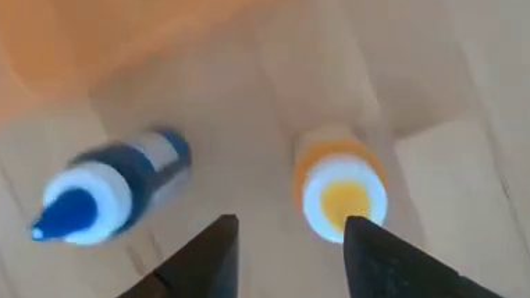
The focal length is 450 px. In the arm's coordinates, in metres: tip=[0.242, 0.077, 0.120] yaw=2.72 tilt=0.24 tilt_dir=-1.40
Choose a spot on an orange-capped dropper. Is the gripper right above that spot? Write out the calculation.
Orange-capped dropper: at (338, 181)
Where the gripper would land: (304, 195)
Error right in the image ≈ 0.011 m
Error up in the image ≈ 0.005 m
Image right, in the arm's axes = (cos(yaw), sin(yaw)) = (cos(2.72), sin(2.72)) = (-0.912, 0.409)
Image up, in the arm's axes = (-sin(yaw), cos(yaw)) = (-0.409, -0.912)
Move = error right × image right + error up × image up = 0.011 × (-0.912, 0.409) + 0.005 × (-0.409, -0.912) = (-0.012, 0.000) m
Target = tip + move = (0.242, 0.077) + (-0.012, 0.000) = (0.230, 0.077) m
Length of the move = √((-0.012)² + 0.000²) = 0.012 m
Lined up (within 0.02 m)? 0.012 < 0.02, so yes
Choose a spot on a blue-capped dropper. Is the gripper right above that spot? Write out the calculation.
Blue-capped dropper: at (105, 191)
Where the gripper would land: (304, 195)
Error right in the image ≈ -0.067 m
Error up in the image ≈ 0.001 m
Image right, in the arm's axes = (cos(yaw), sin(yaw)) = (cos(2.72), sin(2.72)) = (-0.912, 0.409)
Image up, in the arm's axes = (-sin(yaw), cos(yaw)) = (-0.409, -0.912)
Move = error right × image right + error up × image up = -0.067 × (-0.912, 0.409) + 0.001 × (-0.409, -0.912) = (0.061, -0.028) m
Target = tip + move = (0.242, 0.077) + (0.061, -0.028) = (0.303, 0.049) m
Length of the move = √(0.061² + (-0.028)²) = 0.067 m
Lined up (within 0.02 m)? 0.067 ≥ 0.02, so no
